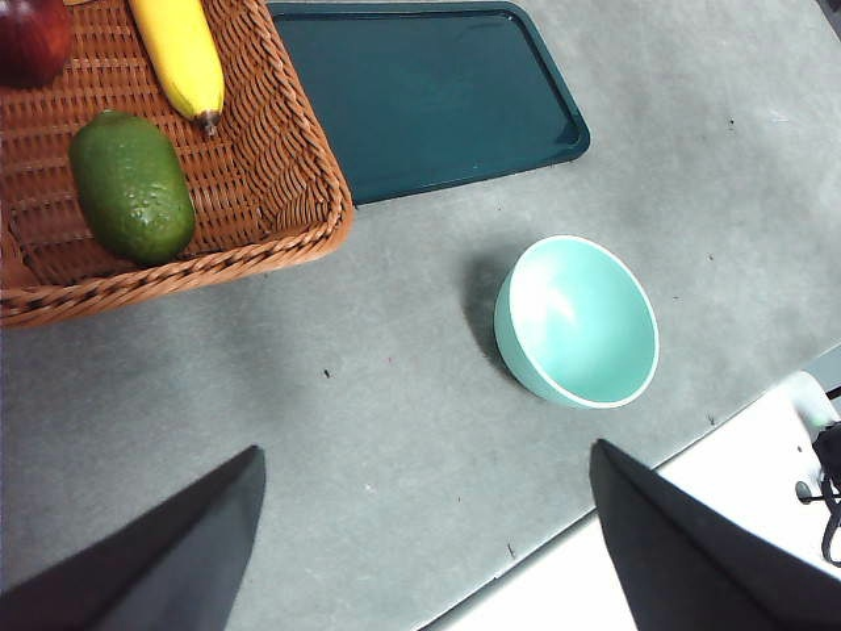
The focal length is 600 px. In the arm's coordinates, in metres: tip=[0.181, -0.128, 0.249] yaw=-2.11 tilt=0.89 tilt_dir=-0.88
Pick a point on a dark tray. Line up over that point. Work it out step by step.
Dark tray: pixel (421, 100)
Spot straight below the gripper: (265, 556)
Offset right in the picture ≈ 0.078 m
Offset up in the picture ≈ 0.335 m
Picture right, in the arm's axes = (cos(yaw), sin(yaw)) = (cos(-2.11), sin(-2.11)) = (-0.513, -0.858)
Picture up, in the arm's axes = (-sin(yaw), cos(yaw)) = (0.858, -0.513)
Move = offset right · picture right + offset up · picture up = 0.078 · (-0.513, -0.858) + 0.335 · (0.858, -0.513) = (0.247, -0.239) m
Goal = tip + move = (0.181, -0.128) + (0.247, -0.239) = (0.428, -0.367) m
Distance to move = √(0.247² + (-0.239)²) = 0.344 m
Already lined up (within 0.02 m)? 0.344 ≥ 0.02, so no
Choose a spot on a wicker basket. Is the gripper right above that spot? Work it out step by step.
Wicker basket: pixel (283, 171)
Spot straight below the gripper: (265, 556)
Offset right in the picture ≈ -0.022 m (measured parallel to the ground, though from here the point appears right of the landing spot)
Offset up in the picture ≈ 0.210 m
Picture right, in the arm's axes = (cos(yaw), sin(yaw)) = (cos(-2.11), sin(-2.11)) = (-0.513, -0.858)
Picture up, in the arm's axes = (-sin(yaw), cos(yaw)) = (0.858, -0.513)
Move = offset right · picture right + offset up · picture up = -0.022 · (-0.513, -0.858) + 0.210 · (0.858, -0.513) = (0.191, -0.089) m
Goal = tip + move = (0.181, -0.128) + (0.191, -0.089) = (0.372, -0.217) m
Distance to move = √(0.191² + (-0.089)²) = 0.211 m
Lined up (within 0.02 m)? 0.211 ≥ 0.02, so no
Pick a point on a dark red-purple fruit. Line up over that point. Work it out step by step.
Dark red-purple fruit: pixel (34, 37)
Spot straight below the gripper: (265, 556)
Offset right in the picture ≈ -0.153 m
Offset up in the picture ≈ 0.235 m
Picture right, in the arm's axes = (cos(yaw), sin(yaw)) = (cos(-2.11), sin(-2.11)) = (-0.513, -0.858)
Picture up, in the arm's axes = (-sin(yaw), cos(yaw)) = (0.858, -0.513)
Move = offset right · picture right + offset up · picture up = -0.153 · (-0.513, -0.858) + 0.235 · (0.858, -0.513) = (0.280, 0.011) m
Goal = tip + move = (0.181, -0.128) + (0.280, 0.011) = (0.461, -0.117) m
Distance to move = √(0.280² + 0.011²) = 0.280 m
Already lined up (within 0.02 m)? 0.280 ≥ 0.02, so no
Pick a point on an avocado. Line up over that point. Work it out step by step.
Avocado: pixel (133, 187)
Spot straight below the gripper: (265, 556)
Offset right in the picture ≈ -0.092 m
Offset up in the picture ≈ 0.157 m
Picture right, in the arm's axes = (cos(yaw), sin(yaw)) = (cos(-2.11), sin(-2.11)) = (-0.513, -0.858)
Picture up, in the arm's axes = (-sin(yaw), cos(yaw)) = (0.858, -0.513)
Move = offset right · picture right + offset up · picture up = -0.092 · (-0.513, -0.858) + 0.157 · (0.858, -0.513) = (0.182, -0.002) m
Goal = tip + move = (0.181, -0.128) + (0.182, -0.002) = (0.363, -0.130) m
Distance to move = √(0.182² + (-0.002)²) = 0.182 m
Already lined up (within 0.02 m)? 0.182 ≥ 0.02, so no
